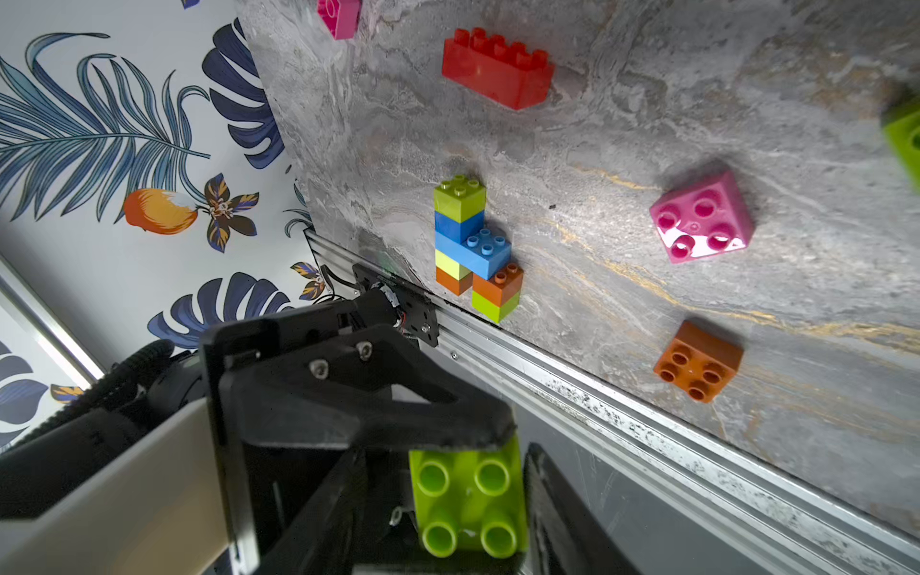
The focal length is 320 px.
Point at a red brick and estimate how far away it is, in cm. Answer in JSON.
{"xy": [499, 67], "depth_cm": 18.1}
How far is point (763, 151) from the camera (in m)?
0.142
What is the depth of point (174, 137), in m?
0.506
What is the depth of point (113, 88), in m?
0.451
